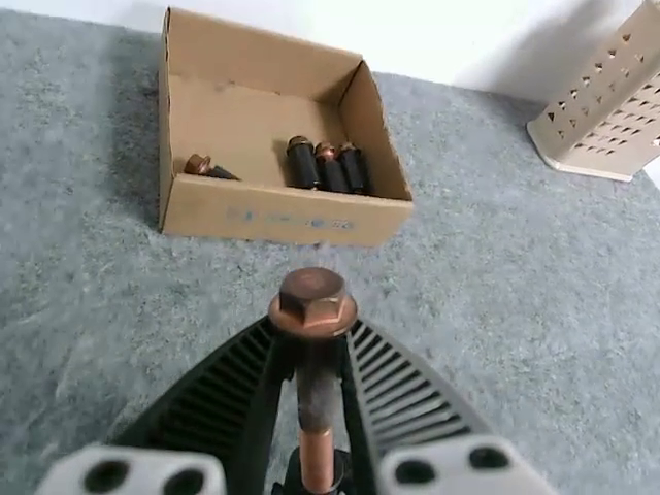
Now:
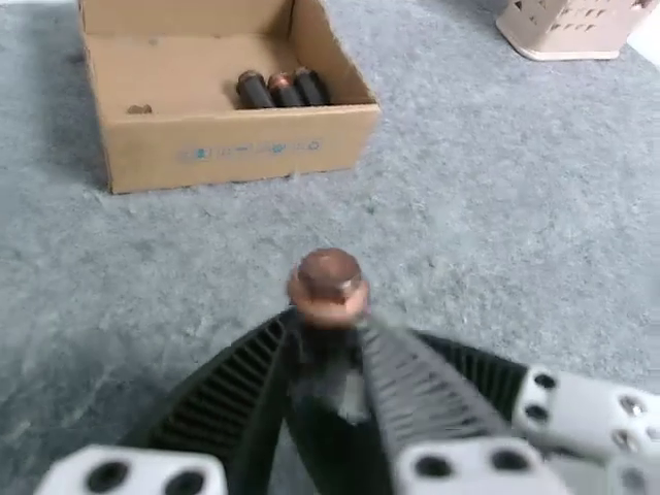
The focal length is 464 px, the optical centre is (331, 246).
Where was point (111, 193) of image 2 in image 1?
[160, 232]
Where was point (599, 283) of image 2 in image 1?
[576, 401]
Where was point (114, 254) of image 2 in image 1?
[152, 292]
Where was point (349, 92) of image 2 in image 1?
[387, 179]
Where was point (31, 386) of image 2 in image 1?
[59, 408]
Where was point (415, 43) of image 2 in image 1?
[450, 133]
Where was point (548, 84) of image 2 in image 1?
[562, 195]
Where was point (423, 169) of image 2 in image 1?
[436, 259]
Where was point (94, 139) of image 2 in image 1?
[151, 176]
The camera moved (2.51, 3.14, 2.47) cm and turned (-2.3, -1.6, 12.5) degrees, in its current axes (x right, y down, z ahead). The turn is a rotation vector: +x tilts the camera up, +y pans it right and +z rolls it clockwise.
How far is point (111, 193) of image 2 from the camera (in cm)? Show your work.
In image 1: (160, 232)
Lens distortion: small
Without the rotation = (160, 232) rotated by (2.3, 1.6, -12.5) degrees = (173, 249)
Shift in x = 173 - 111 = 62 px
Pixels from centre = 173 - 331 = -158 px
Depth = (focal length * move right - pixels from centre * move ahead) / shift = (464 * 2.51 - (-158) * 2.47) / 62 = (1164.64 - (-390.26)) / 62 = 1554.9 / 62 = 25.1 cm
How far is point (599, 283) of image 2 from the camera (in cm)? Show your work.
In image 1: (576, 401)
Lens distortion: small
Without the rotation = (576, 401) rotated by (2.3, 1.6, -12.5) degrees = (616, 325)
Shift in y = 325 - 283 = 42 px
Pixels from centre = 325 - 246 = 79 px
Depth = (focal length * move down - pixels from centre * move ahead) / shift = (464 * 3.14 - 79 * 2.47) / 42 = (1456.96 - 195.13) / 42 = 1261.83 / 42 = 30.0 cm
